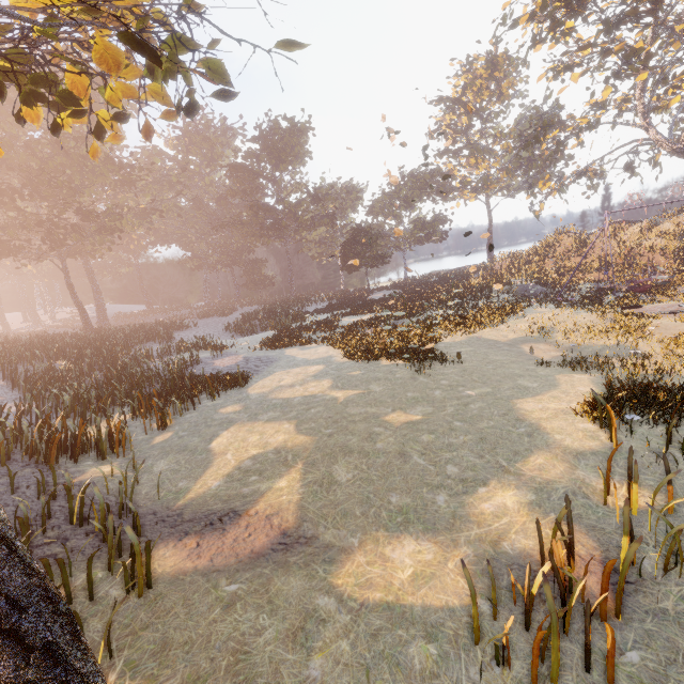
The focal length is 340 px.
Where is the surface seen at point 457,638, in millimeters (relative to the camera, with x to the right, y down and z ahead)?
(1417, 3625, 4180)

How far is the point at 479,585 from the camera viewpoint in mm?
4836

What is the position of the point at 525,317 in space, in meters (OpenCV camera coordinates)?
(10.36, -1.36, 19.33)

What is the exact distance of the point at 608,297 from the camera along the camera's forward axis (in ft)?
82.7

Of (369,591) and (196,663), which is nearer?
(196,663)

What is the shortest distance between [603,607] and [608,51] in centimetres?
4145

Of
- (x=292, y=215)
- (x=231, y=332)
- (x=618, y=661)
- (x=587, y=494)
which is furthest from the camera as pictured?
(x=292, y=215)

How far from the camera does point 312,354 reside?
62.1 ft

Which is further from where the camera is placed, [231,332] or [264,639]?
[231,332]

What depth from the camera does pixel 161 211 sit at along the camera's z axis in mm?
46656

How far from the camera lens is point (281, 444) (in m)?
9.48

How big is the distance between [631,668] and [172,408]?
46.5 ft

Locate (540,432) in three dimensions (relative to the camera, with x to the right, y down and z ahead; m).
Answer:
(4.76, 2.17, 8.21)

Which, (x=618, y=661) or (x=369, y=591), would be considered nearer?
(x=618, y=661)

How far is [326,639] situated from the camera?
4277mm

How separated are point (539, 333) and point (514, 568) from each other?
14.3 m

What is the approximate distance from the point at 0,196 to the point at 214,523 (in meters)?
37.4

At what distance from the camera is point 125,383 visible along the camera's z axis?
15.3m

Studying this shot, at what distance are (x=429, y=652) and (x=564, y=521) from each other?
10.5 feet

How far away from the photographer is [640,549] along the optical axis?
497 cm

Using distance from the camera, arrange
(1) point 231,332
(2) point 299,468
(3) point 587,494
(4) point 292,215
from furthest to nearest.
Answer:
(4) point 292,215
(1) point 231,332
(2) point 299,468
(3) point 587,494

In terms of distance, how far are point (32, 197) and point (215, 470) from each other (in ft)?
121

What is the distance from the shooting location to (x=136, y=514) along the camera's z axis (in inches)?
245
